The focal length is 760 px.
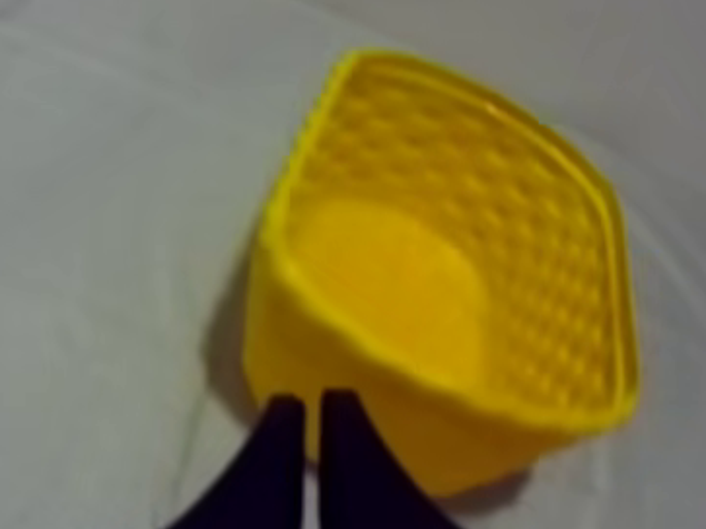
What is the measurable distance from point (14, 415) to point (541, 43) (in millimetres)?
522

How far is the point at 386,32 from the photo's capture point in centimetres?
63.6

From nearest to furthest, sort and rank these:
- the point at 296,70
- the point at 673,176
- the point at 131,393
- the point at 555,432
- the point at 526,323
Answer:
the point at 555,432 → the point at 131,393 → the point at 526,323 → the point at 296,70 → the point at 673,176

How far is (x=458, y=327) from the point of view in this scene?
44.7 cm

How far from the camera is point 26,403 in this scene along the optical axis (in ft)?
1.01

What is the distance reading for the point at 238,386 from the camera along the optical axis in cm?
36.3

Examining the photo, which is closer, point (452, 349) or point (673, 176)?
point (452, 349)

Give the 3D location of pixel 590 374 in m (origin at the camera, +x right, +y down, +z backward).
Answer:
(0.117, 0.055, -0.359)

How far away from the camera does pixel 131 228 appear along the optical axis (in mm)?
395

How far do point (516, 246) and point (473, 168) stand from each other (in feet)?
0.18

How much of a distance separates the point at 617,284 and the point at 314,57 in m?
0.31

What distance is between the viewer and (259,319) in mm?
305

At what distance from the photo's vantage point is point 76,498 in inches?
11.53

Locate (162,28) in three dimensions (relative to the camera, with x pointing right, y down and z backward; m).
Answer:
(-0.139, -0.172, -0.520)

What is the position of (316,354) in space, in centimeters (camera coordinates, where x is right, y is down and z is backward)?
(-1.4, 3.4, -28.2)

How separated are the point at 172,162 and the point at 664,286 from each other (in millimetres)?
386

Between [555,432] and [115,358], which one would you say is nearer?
[555,432]

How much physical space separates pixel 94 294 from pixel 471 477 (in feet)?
0.66

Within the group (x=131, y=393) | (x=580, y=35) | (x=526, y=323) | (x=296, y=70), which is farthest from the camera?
(x=580, y=35)

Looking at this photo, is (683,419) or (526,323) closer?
(526,323)

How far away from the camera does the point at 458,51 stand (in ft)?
2.11

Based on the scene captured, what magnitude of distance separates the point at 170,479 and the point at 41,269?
0.410 feet

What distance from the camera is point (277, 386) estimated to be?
0.32 m
